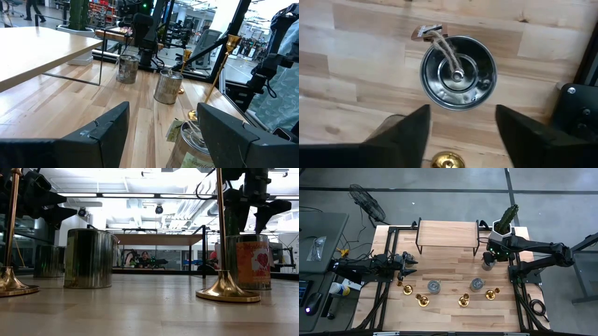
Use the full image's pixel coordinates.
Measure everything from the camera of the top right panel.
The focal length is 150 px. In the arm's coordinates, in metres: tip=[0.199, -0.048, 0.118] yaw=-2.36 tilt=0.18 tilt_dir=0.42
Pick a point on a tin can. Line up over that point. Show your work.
Tin can: pixel (457, 74)
Going straight down, the gripper lands at: (469, 88)
Error right in the picture ≈ -0.011 m
Error up in the picture ≈ 0.017 m
Picture right, in the arm's axes = (cos(yaw), sin(yaw)) = (cos(-2.36), sin(-2.36)) = (-0.710, -0.704)
Picture up, in the arm's axes = (-sin(yaw), cos(yaw)) = (0.704, -0.710)
Move = error right × picture right + error up × picture up = -0.011 × (-0.710, -0.704) + 0.017 × (0.704, -0.710) = (0.020, -0.004) m
Target = tip + move = (0.199, -0.048) + (0.020, -0.004) = (0.219, -0.052) m
Distance to move = √(0.020² + (-0.004)²) = 0.02040 m
Already lined up (within 0.02 m)? 0.02040 ≥ 0.02, so no
